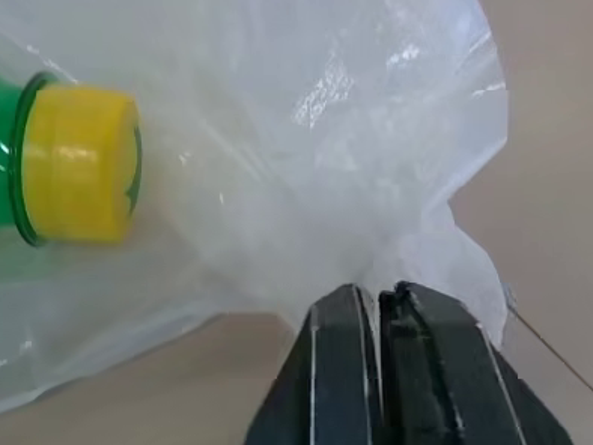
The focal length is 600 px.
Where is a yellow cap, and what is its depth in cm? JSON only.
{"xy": [82, 137], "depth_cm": 10.2}
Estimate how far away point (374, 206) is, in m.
0.116
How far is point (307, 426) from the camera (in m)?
0.061
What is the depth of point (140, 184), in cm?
11.3
